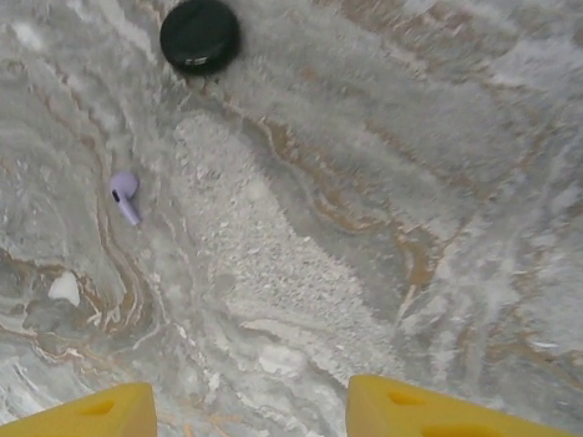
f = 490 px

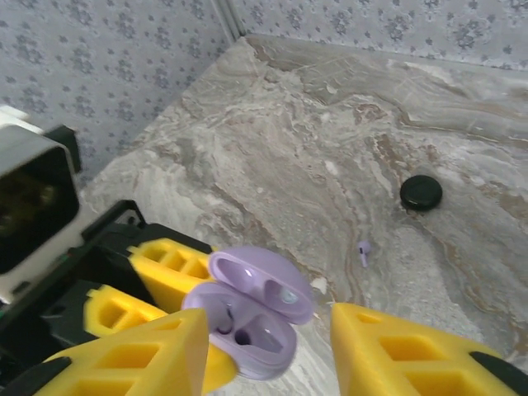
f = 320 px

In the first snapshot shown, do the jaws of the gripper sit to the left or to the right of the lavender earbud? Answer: Right.
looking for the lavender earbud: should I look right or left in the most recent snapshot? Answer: Right.
